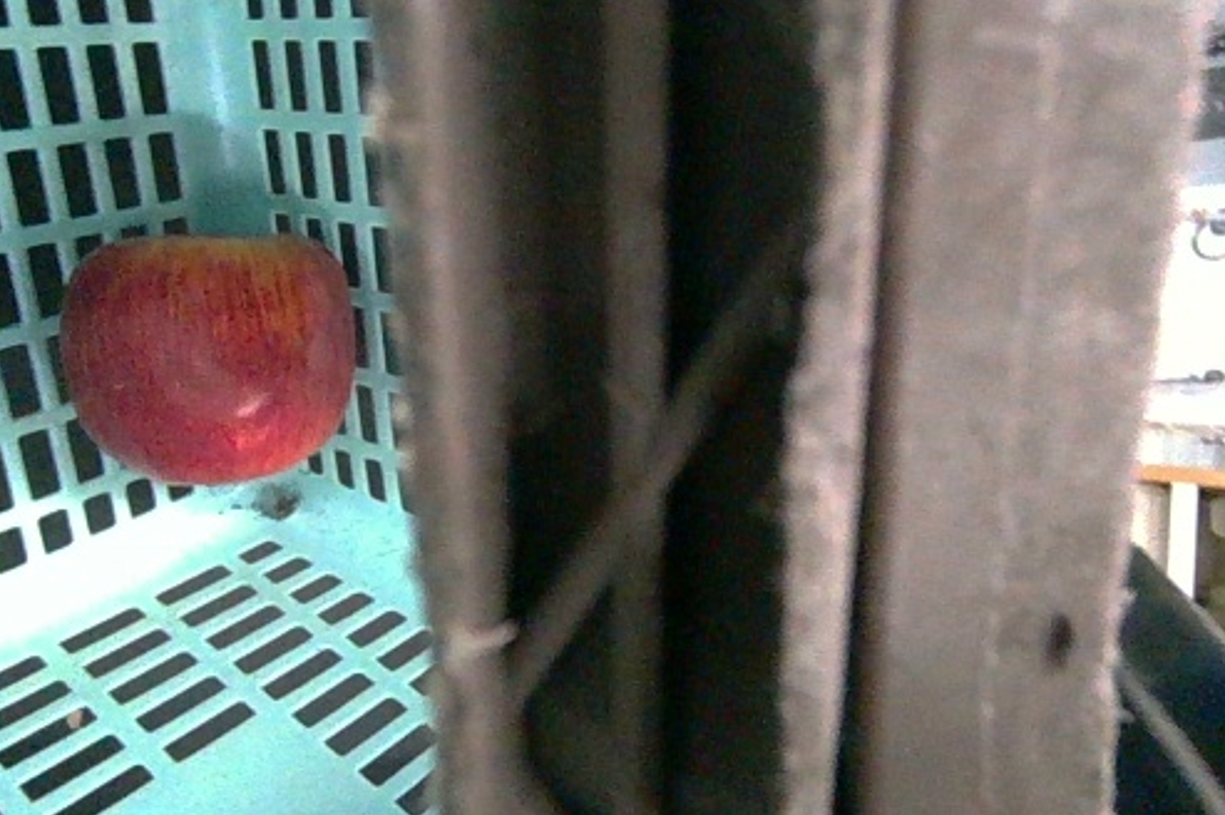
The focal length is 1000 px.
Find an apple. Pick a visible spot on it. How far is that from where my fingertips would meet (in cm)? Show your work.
Where the fingertips would meet: at (728, 560), depth ≈ 10.2 cm
Apple: at (209, 346), depth ≈ 26.7 cm
Forward = object depth − fingertip depth = 26.7 − 10.2 = 16.5 cm
Right of the fingertips ≈ -12.6 cm
Down from the fingertips ≈ -2.3 cm
Straight-line distance = √(forward² + right² + down²) = √(16.5² + (-12.6)² + (-2.3)²) = 20.9 cm
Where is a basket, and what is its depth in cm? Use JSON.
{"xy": [137, 706], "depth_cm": 26.8}
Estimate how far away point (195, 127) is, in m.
0.303
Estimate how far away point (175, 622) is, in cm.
30.0
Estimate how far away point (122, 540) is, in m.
0.313
